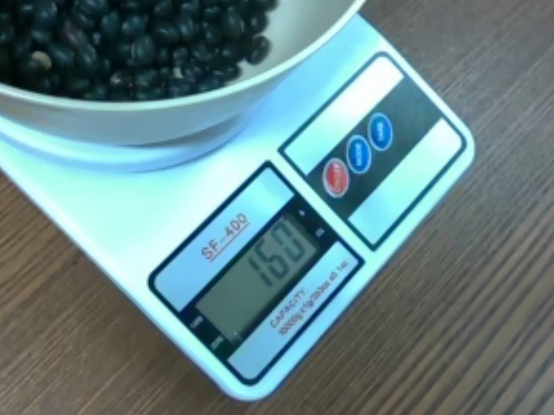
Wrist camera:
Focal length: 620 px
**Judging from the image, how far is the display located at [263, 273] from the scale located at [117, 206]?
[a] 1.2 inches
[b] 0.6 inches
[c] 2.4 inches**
[c] 2.4 inches

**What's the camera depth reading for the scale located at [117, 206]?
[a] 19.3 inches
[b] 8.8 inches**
[b] 8.8 inches

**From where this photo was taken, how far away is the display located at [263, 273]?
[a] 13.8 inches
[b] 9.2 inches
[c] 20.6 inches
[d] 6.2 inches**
[b] 9.2 inches

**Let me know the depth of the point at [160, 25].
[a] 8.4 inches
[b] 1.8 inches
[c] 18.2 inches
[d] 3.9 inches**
[a] 8.4 inches

